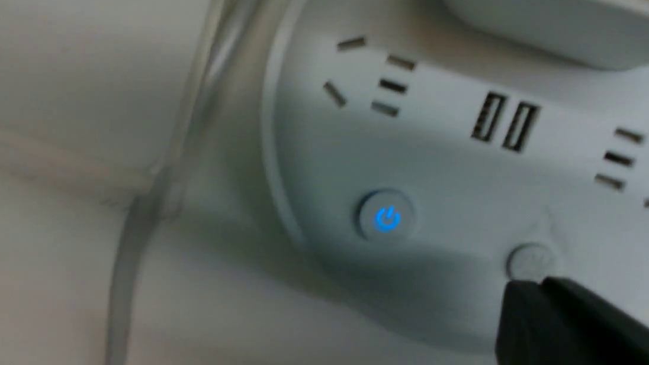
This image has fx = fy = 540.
From this vantage point, how far off is the point at x=271, y=87? I need it in cm. No need to be exact. Leave out the unit.

15

How far is the point at x=212, y=100 from the point at x=62, y=59? I need it in cm. No need to be exact. Leave out the unit.

4

Find the depth of the point at x=212, y=100. I need it in cm. No need to be exact. Leave out the unit.

17

Compute the depth of the point at x=427, y=187 in camera coordinates. I need it in cm. No need to be exact. Leave out the unit.

15

Depth ordering question: the point at x=527, y=235 in front of the point at x=581, y=46 relative to the camera?

nope

Check whether the distance from the camera to the point at x=62, y=59 exceeds 10 centimetres.

yep

The point at x=82, y=170 from the point at x=271, y=87, distance? I need it in cm. No need to be exact. Leave out the unit.

6

Please report the distance between the lens and the point at x=82, y=170. I need it in cm. No need to be exact. Leave out the unit.

15

